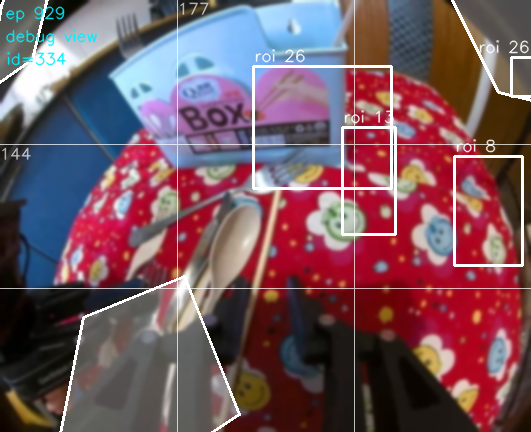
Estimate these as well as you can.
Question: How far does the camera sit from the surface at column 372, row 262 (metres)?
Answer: 0.111

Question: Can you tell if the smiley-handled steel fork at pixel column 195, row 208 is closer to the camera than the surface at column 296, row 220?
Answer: No

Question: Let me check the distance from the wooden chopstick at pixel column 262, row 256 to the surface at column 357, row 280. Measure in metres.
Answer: 0.062

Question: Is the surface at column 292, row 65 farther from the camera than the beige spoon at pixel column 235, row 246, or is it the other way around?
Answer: beige spoon at pixel column 235, row 246

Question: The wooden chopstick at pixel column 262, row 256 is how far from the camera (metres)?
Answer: 0.131

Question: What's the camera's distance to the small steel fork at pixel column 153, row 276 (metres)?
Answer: 0.145

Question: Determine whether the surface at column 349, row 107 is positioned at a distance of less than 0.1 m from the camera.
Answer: No

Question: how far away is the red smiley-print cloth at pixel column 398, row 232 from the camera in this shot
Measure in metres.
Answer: 0.112

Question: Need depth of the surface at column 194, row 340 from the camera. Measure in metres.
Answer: 0.066

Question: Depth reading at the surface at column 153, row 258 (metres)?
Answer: 0.153

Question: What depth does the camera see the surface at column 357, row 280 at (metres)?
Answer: 0.110

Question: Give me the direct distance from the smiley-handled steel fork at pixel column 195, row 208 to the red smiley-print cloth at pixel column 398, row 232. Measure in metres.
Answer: 0.153

